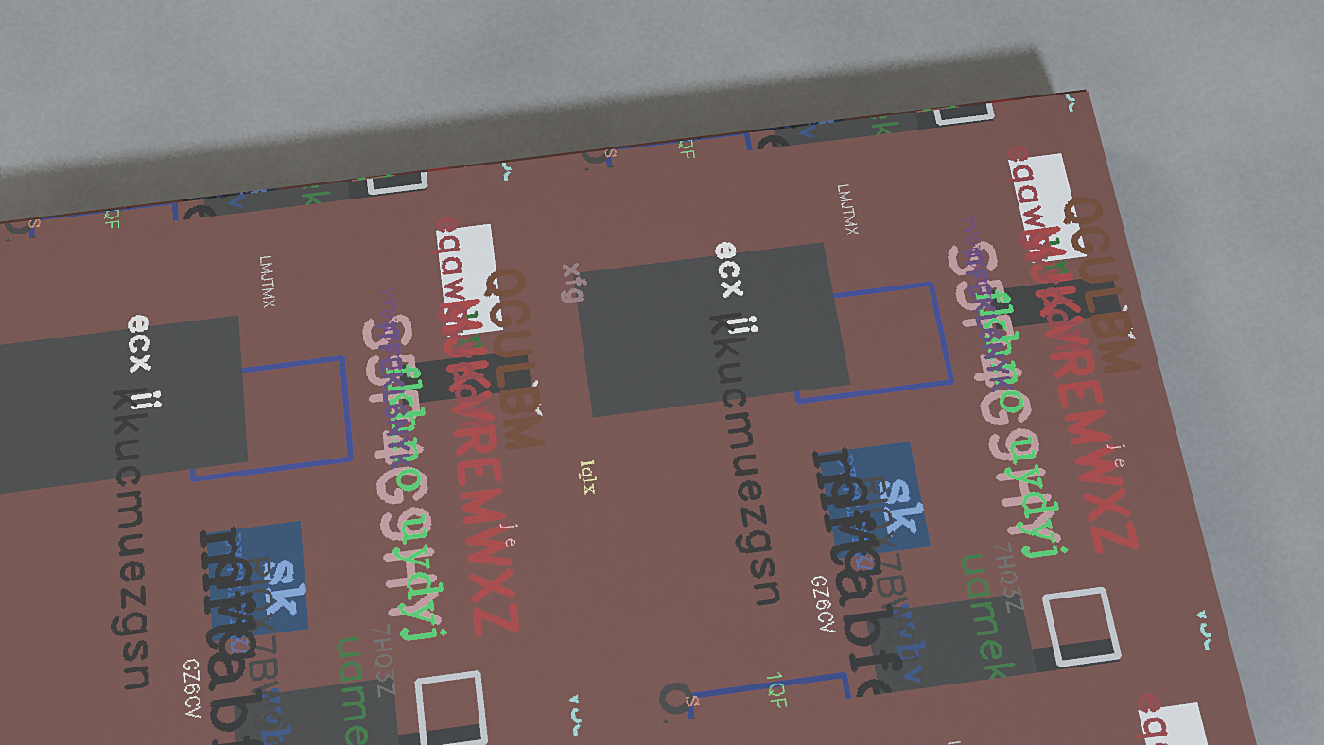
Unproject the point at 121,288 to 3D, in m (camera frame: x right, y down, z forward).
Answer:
(-0.077, -0.012, 0.324)

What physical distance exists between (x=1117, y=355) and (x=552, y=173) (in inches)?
3.36

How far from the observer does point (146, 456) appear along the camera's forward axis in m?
0.312

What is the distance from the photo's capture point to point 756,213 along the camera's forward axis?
328 mm

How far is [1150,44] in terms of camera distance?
357 mm

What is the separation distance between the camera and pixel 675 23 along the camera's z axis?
0.360m

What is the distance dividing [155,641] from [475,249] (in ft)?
0.235

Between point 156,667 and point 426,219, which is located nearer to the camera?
point 156,667

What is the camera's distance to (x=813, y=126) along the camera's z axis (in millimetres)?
335

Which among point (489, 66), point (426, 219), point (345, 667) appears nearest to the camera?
point (345, 667)

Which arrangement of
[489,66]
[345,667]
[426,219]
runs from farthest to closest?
[489,66] → [426,219] → [345,667]

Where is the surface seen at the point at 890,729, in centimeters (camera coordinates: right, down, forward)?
(3.0, 4.7, 29.5)

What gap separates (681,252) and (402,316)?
4.1 centimetres

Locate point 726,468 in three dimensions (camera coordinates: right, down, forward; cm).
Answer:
(0.9, 1.3, 31.1)

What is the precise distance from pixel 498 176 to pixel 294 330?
0.124 ft

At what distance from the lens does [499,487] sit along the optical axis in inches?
12.21

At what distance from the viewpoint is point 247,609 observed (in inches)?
11.92

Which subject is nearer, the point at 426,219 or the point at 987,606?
the point at 987,606

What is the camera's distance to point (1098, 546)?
1.004 feet

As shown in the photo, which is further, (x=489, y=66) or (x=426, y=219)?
(x=489, y=66)

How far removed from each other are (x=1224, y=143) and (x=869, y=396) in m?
0.078

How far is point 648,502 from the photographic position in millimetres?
309

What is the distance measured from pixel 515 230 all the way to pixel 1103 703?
0.349 feet
